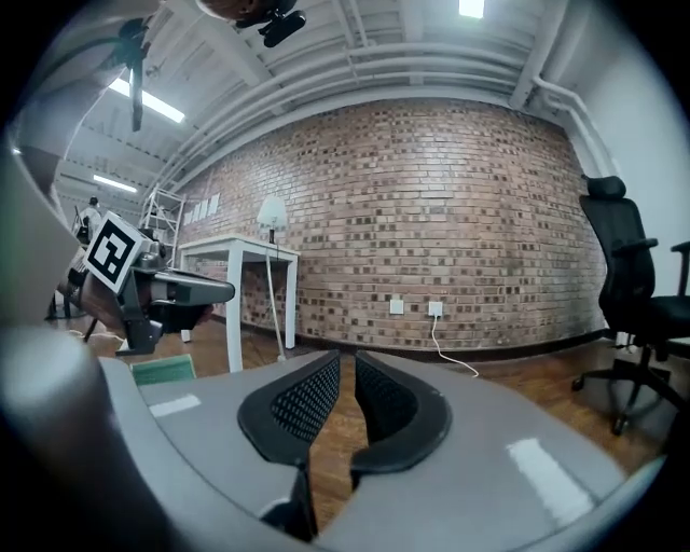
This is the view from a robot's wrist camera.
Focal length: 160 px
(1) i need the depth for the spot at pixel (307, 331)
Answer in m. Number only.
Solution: 1.205
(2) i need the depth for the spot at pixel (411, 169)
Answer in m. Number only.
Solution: 1.075
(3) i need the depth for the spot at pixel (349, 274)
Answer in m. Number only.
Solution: 1.148
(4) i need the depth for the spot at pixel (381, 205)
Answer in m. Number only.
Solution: 1.121
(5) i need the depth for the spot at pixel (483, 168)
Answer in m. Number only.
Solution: 0.915
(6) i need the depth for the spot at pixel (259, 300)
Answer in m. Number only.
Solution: 1.360
